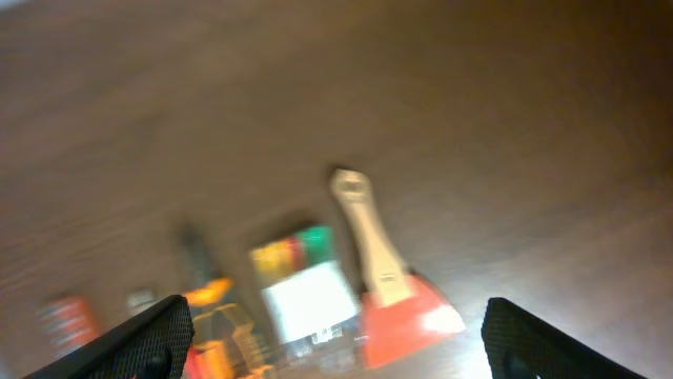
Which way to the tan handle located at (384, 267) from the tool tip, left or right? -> right
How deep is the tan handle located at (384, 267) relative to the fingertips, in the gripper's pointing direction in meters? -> 0.178 m
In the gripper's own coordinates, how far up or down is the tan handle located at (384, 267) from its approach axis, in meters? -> down 0.121 m
